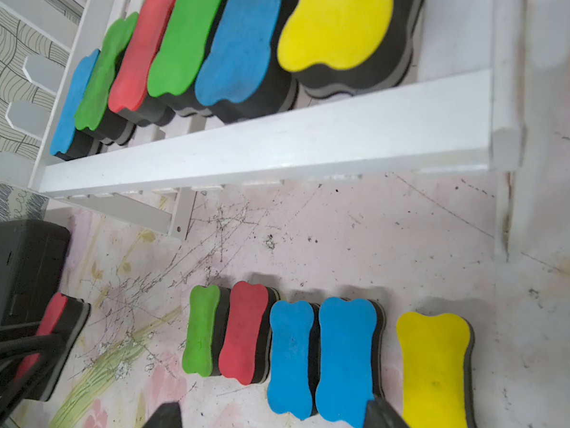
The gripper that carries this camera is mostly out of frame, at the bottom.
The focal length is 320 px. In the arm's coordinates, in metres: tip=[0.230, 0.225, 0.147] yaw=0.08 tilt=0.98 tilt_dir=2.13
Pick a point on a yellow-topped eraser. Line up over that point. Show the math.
Yellow-topped eraser: at (437, 339)
Spot straight below the gripper: (394, 393)
Offset right in the picture: about 0.032 m
Offset up in the picture: about 0.028 m
Picture right, in the arm's axes = (cos(yaw), sin(yaw)) = (cos(0.08), sin(0.08)) = (0.997, 0.080)
Picture up, in the arm's axes = (-sin(yaw), cos(yaw)) = (-0.080, 0.997)
Move = offset right * picture right + offset up * picture up = 0.032 * (0.997, 0.080) + 0.028 * (-0.080, 0.997) = (0.030, 0.030) m
Goal = tip + move = (0.230, 0.225) + (0.030, 0.030) = (0.260, 0.255) m
Length of the move = sqrt(0.030^2 + 0.030^2) = 0.042 m
Lined up before moving (within 0.02 m)? 0.042 >= 0.02, so no
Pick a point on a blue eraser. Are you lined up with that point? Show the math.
Blue eraser: at (64, 134)
Spot straight below the gripper: (394, 393)
Offset right in the picture: about -0.150 m
Offset up in the picture: about 0.144 m
Picture right, in the arm's axes = (cos(yaw), sin(yaw)) = (cos(0.08), sin(0.08)) = (0.997, 0.080)
Picture up, in the arm's axes = (-sin(yaw), cos(yaw)) = (-0.080, 0.997)
Move = offset right * picture right + offset up * picture up = -0.150 * (0.997, 0.080) + 0.144 * (-0.080, 0.997) = (-0.161, 0.132) m
Goal = tip + move = (0.230, 0.225) + (-0.161, 0.132) = (0.069, 0.357) m
Length of the move = sqrt((-0.161)^2 + 0.132^2) = 0.208 m
Lined up (within 0.02 m)? 0.208 >= 0.02, so no
